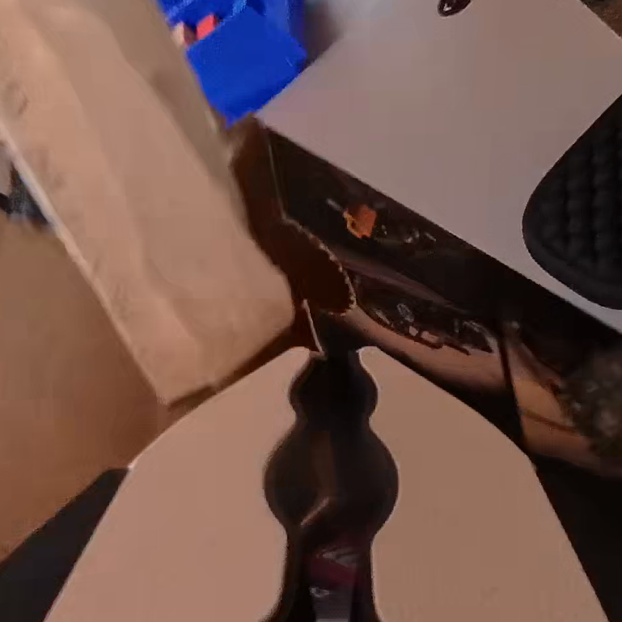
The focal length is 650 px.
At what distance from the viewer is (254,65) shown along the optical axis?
0.688 m

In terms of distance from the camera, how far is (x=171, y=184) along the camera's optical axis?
0.530 feet

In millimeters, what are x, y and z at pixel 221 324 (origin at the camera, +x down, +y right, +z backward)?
(5, -22, -165)

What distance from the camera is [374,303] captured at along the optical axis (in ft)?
0.603

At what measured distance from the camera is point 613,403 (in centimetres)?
23.5

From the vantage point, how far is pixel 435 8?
0.630 meters

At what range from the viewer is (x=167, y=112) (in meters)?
0.164

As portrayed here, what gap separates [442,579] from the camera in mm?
72

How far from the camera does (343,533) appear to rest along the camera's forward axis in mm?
128

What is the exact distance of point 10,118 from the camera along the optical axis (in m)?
0.146

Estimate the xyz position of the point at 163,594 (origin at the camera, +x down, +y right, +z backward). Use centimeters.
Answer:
(3.3, -1.7, -7.1)
